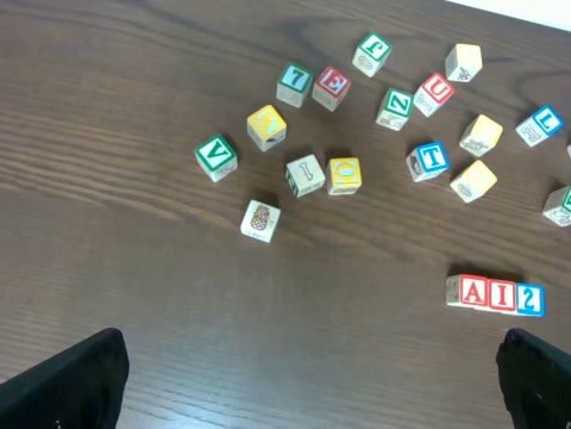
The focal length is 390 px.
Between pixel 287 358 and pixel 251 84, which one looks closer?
pixel 287 358

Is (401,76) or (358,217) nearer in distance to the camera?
(358,217)

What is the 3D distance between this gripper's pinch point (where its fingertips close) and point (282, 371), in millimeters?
295

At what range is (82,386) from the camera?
83mm

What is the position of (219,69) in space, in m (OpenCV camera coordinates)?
(-0.074, -0.163, 0.440)

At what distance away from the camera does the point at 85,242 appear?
1.258 ft

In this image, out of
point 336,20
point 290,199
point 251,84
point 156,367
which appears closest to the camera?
point 156,367

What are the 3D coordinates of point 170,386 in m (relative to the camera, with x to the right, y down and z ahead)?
(-0.104, 0.157, 0.358)

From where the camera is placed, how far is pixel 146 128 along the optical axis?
0.417 metres

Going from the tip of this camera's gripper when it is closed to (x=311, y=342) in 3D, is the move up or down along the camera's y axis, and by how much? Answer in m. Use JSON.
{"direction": "down", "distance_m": 0.091}

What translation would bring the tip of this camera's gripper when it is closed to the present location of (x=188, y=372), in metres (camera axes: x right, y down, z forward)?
(-0.094, 0.112, 0.266)

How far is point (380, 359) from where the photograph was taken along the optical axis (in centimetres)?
37.6

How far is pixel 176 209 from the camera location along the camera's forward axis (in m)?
0.398

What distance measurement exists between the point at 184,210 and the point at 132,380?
164 millimetres

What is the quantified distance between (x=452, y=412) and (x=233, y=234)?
0.917 feet

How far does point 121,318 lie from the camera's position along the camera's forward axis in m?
0.369

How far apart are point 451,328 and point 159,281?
0.972ft

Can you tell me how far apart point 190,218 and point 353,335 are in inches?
7.88

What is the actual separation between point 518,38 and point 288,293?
44.2cm

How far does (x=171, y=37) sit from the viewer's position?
44.6 centimetres

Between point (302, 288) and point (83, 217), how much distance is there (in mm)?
226

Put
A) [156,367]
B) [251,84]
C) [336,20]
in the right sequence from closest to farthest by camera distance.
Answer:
[156,367]
[251,84]
[336,20]

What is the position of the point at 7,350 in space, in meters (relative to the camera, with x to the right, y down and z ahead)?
(-0.246, 0.121, 0.356)

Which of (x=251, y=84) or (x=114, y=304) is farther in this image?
(x=251, y=84)

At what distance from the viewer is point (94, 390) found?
8.7 centimetres

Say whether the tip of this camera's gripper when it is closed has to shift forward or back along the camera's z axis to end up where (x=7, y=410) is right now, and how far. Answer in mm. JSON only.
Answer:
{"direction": "back", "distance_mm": 30}

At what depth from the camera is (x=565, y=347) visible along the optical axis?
39.0 cm
